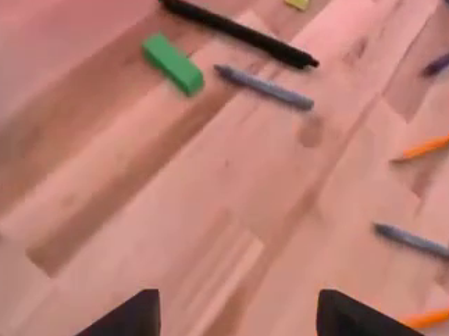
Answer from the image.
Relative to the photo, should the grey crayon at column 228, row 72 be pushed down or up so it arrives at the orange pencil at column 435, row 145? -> Down.
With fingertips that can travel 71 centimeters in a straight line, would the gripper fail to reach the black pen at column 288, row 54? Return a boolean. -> False
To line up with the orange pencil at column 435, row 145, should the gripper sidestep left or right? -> Right.
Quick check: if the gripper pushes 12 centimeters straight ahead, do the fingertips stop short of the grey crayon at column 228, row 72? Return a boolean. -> True
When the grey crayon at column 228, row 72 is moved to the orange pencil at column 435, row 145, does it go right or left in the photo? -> Right.
